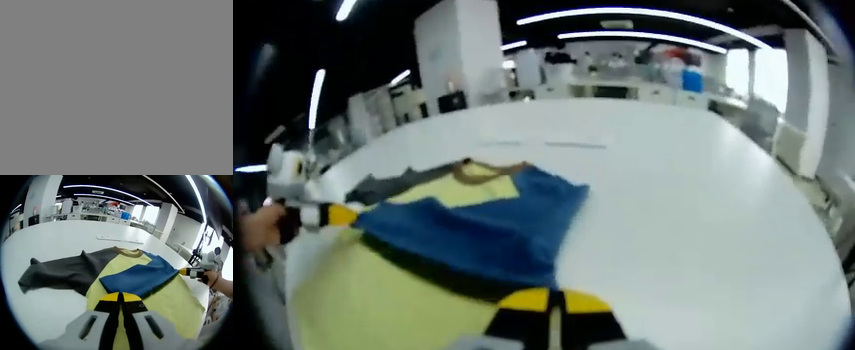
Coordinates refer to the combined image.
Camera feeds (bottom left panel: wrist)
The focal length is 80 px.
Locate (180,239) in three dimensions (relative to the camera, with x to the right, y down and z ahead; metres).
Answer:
(3.763, -1.310, 3.564)

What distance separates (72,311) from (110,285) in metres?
0.095

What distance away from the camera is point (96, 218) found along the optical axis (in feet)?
8.945

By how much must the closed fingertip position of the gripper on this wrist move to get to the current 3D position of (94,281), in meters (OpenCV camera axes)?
(-0.052, -0.005, 0.035)

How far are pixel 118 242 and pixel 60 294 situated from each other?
347 mm

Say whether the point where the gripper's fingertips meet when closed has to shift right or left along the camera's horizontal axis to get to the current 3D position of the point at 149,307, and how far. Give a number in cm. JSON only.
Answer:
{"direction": "right", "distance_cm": 6.7}

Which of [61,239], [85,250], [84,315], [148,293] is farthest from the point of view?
[61,239]

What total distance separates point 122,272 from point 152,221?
5911 millimetres

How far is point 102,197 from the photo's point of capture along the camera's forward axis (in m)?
4.702

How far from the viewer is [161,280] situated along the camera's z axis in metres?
0.209

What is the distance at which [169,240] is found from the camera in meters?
4.242

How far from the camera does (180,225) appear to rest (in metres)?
3.362

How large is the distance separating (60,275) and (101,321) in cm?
13.4

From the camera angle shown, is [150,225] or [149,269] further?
[150,225]

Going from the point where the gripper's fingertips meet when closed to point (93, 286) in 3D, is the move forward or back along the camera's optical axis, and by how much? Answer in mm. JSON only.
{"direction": "forward", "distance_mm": 22}

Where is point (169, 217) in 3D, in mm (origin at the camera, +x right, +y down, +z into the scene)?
(2739, -2361, 3036)

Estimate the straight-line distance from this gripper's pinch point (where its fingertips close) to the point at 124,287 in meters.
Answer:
0.038

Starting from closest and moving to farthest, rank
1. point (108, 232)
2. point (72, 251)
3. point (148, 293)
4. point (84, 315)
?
point (84, 315) → point (148, 293) → point (72, 251) → point (108, 232)

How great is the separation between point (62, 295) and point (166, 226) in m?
4.667

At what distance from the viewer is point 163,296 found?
6.56 inches

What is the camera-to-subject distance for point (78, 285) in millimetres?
134

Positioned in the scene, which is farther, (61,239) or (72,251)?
(61,239)

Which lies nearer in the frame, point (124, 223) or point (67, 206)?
point (67, 206)

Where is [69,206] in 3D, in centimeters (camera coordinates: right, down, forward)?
(-137.6, -147.9, 135.6)

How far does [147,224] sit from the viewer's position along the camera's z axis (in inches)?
96.84

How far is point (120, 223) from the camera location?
88.46 inches

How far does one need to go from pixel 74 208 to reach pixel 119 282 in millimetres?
2391
